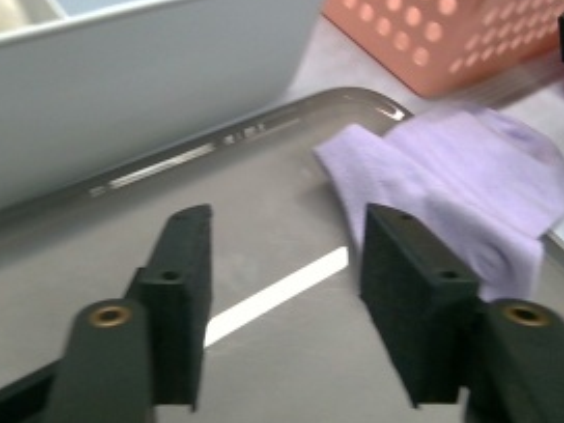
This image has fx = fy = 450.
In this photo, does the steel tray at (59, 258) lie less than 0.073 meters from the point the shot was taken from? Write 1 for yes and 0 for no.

0

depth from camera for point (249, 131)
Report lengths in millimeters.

220 millimeters.

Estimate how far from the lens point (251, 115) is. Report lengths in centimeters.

22.7 centimeters.

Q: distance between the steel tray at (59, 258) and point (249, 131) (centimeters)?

10.6 centimeters.

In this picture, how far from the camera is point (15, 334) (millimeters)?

141 millimeters.

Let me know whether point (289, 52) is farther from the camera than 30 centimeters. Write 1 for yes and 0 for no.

0

